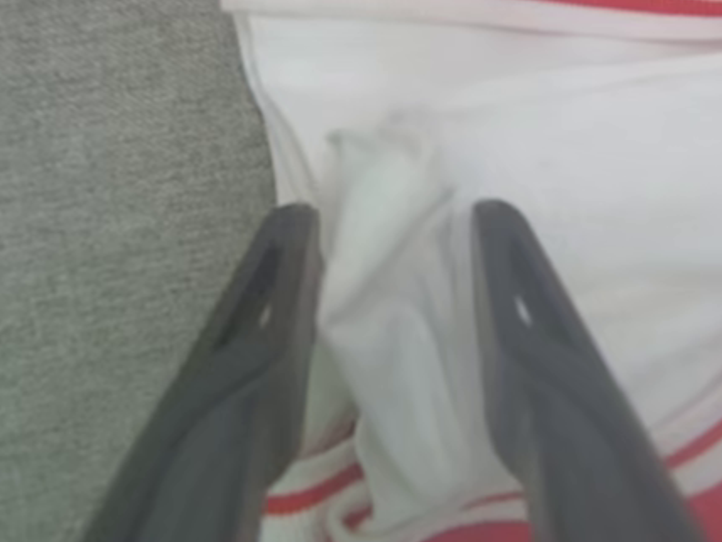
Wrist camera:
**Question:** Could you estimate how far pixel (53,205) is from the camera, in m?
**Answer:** 0.136

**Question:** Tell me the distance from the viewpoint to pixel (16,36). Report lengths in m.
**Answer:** 0.139

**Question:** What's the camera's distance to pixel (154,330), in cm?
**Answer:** 13.6

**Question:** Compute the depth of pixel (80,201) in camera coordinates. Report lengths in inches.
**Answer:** 5.4

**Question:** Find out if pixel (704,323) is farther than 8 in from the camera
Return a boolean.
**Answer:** False

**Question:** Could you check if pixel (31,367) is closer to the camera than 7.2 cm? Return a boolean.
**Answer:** False

